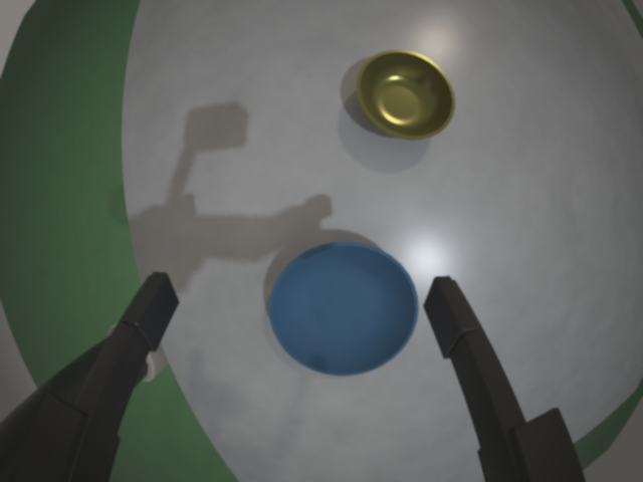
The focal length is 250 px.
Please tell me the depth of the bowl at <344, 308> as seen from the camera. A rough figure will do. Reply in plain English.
The camera is 226 millimeters from the bowl at <344, 308>.
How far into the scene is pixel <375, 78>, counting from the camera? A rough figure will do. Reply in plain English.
Close to 187 millimeters.
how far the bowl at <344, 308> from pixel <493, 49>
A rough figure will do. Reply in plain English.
Around 326 millimeters.
